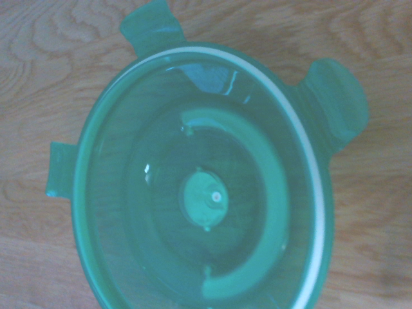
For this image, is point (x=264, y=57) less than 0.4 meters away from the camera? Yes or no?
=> yes
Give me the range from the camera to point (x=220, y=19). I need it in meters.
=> The range from the camera to point (x=220, y=19) is 0.235 meters.
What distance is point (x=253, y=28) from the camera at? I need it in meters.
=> The range from the camera to point (x=253, y=28) is 0.220 meters.
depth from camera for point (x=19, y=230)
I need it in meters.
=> Point (x=19, y=230) sits 0.354 meters from the camera.
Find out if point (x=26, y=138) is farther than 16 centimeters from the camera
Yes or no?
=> yes
